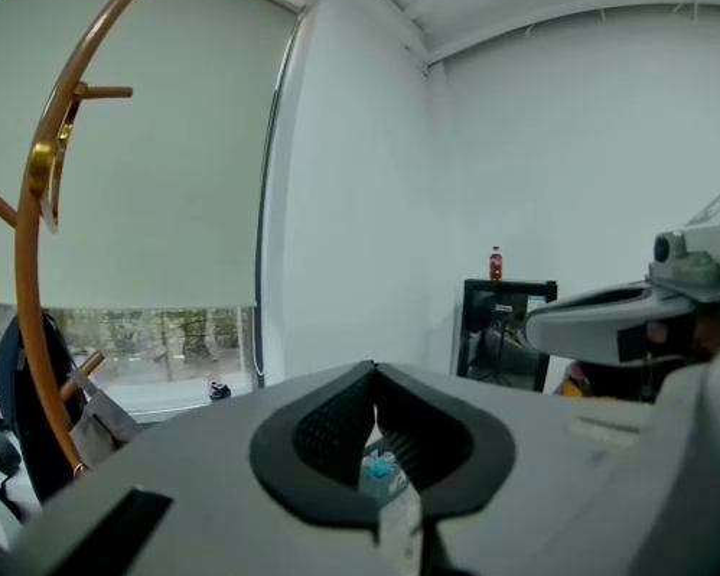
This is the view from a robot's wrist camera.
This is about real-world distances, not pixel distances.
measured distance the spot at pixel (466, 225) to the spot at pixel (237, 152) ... 131.6 centimetres.
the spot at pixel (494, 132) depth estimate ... 103.0 centimetres.
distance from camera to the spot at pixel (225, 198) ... 72.0 centimetres.
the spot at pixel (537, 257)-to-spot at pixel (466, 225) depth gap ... 27.3 centimetres.
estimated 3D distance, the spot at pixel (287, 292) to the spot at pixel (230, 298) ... 26.3 centimetres.
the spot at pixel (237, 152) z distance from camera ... 71.1 centimetres.
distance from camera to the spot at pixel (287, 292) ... 73.1 centimetres.
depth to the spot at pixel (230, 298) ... 78.4 centimetres.
